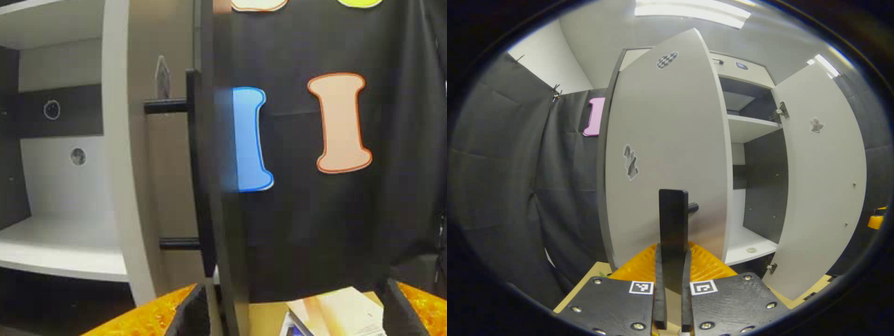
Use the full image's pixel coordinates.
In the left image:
1. How far away does pixel 329,148 sit from the point where this was shot? Give it in mm. Use a full sentence.
The distance between the camera and pixel 329,148 comes out to 924 mm.
2. Under 1000 mm from the camera, pixel 18,213?
Yep.
3. How much is the distance from pixel 417,23 to pixel 113,27? Give it in mm. Use a full sentence.
A string stretched from pixel 417,23 to pixel 113,27 would measure 995 mm.
4. which is nearer, pixel 389,64 or pixel 98,8
Use a full sentence.
Pixel 389,64 and pixel 98,8 differ in depth, and the closer of them is pixel 98,8.
5. Give the depth of pixel 417,23 relative to the camera. Give it in mm. Use a full sentence.
Seen from the camera, pixel 417,23 lies at a depth of 846 mm.
6. What's the distance to pixel 113,27 from the camera position? Give it in mm. Use a full sentence.
Seen from the camera, pixel 113,27 lies at a depth of 169 mm.
